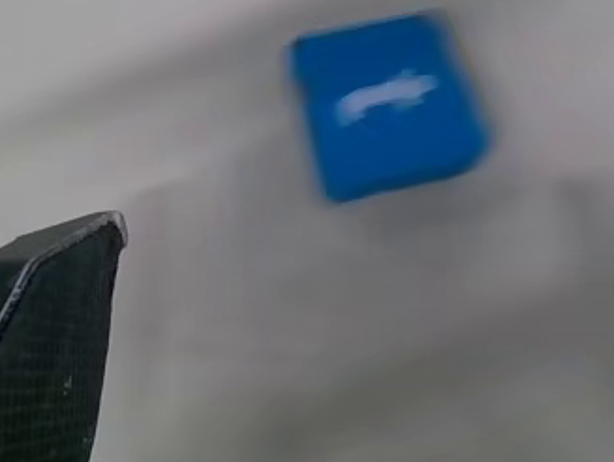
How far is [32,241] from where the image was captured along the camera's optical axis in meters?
0.085

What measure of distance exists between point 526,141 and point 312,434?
0.208 feet

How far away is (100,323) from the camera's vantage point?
9.4cm

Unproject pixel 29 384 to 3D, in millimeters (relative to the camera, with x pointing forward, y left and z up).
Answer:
(71, 26, -14)

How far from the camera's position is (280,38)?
5.53 inches

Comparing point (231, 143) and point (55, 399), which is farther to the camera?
point (231, 143)

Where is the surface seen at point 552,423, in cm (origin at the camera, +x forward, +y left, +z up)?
(10.7, -3.5, -2.8)

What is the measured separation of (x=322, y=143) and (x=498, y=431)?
2.08 inches

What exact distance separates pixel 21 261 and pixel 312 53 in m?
0.073

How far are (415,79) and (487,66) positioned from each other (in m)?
0.018

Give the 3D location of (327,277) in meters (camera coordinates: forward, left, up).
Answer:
(0.123, -0.003, -0.007)

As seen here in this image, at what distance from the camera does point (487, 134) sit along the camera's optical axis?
0.433 ft

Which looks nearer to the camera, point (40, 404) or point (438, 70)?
point (40, 404)

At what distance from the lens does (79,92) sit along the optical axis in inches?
5.44

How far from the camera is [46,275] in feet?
0.249

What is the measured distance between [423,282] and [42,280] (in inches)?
2.61

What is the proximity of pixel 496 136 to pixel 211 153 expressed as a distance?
0.051 m

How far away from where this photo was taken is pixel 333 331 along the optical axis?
0.119 meters

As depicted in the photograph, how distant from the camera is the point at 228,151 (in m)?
0.133

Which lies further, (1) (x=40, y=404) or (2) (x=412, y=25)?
(2) (x=412, y=25)

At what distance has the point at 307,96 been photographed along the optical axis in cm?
12.8
